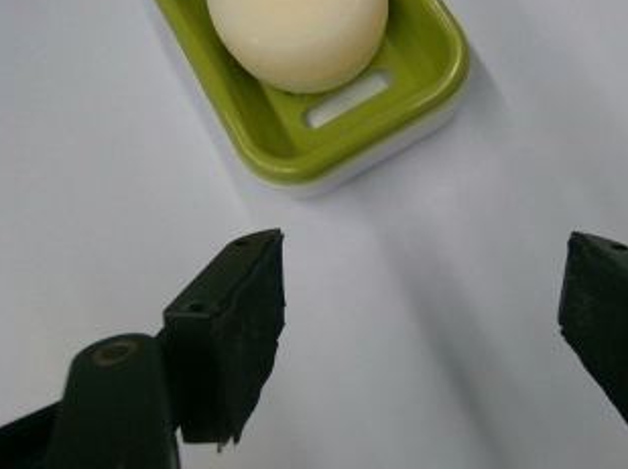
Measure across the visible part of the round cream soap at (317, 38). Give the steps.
Real span ≈ 5.8 cm
Opposite edges: (220, 38), (381, 38)
Span in the image = 381 - 220 = 161 px
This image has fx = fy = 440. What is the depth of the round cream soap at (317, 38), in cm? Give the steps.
Depth = focal length · real span / span in the image = 440 · 5.8 / 161 = 15.9 cm
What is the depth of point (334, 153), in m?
0.153
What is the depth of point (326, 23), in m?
0.151
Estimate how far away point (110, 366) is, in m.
0.060
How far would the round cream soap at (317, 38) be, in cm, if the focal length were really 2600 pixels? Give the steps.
Depth = focal length · real span / span in the image = 2600 · 5.8 / 161 = 93.7 cm
